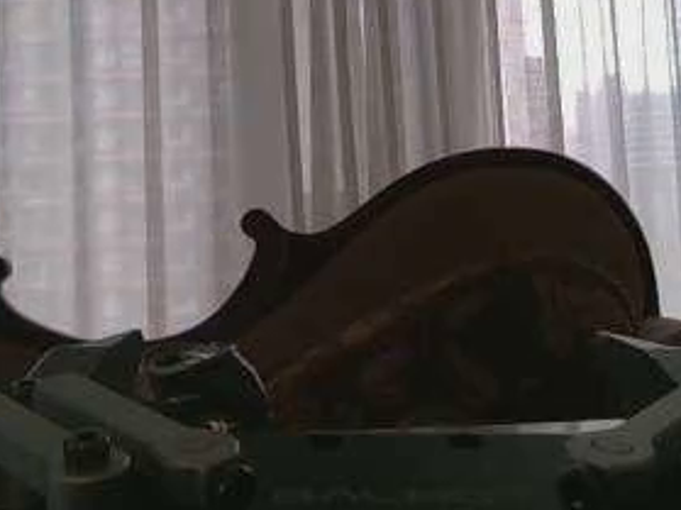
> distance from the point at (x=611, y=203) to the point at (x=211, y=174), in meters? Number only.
1.06
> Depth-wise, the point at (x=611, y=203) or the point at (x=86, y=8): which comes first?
point at (x=611, y=203)
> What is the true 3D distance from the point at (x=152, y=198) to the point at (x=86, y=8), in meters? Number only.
0.54
